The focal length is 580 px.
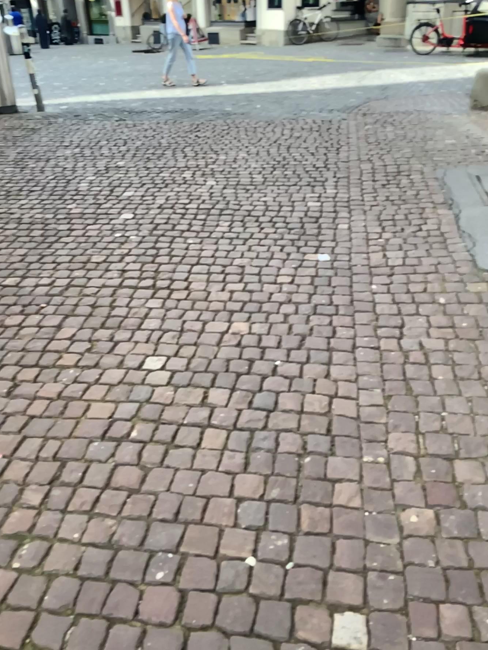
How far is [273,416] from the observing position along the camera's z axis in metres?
2.26

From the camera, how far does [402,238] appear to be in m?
3.73

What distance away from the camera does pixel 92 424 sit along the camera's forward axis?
7.53 feet

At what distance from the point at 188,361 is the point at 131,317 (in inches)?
22.0

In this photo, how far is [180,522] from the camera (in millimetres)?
1839

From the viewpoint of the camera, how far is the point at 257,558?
1.70m

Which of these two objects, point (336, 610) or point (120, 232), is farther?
point (120, 232)

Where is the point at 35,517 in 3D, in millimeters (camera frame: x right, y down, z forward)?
(-681, 628, 1906)

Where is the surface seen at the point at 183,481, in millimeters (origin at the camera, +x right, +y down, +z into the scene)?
(-209, 538, 1996)

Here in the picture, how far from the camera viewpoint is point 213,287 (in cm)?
328

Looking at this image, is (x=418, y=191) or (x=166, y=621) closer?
(x=166, y=621)

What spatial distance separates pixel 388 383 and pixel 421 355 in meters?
0.25

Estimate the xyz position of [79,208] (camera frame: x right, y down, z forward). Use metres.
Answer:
(-1.32, -0.94, 4.61)

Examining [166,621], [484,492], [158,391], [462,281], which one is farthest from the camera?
[462,281]

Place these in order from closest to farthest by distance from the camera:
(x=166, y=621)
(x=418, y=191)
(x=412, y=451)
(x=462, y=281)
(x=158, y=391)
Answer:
(x=166, y=621) < (x=412, y=451) < (x=158, y=391) < (x=462, y=281) < (x=418, y=191)

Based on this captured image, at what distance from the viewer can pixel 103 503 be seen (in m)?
1.94

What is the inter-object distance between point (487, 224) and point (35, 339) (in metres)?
2.84

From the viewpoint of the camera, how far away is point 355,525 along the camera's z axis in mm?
1784

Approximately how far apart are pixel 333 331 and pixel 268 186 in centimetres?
233

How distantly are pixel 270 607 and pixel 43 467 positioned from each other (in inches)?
38.9

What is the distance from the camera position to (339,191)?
459 cm

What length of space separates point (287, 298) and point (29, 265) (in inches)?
68.4
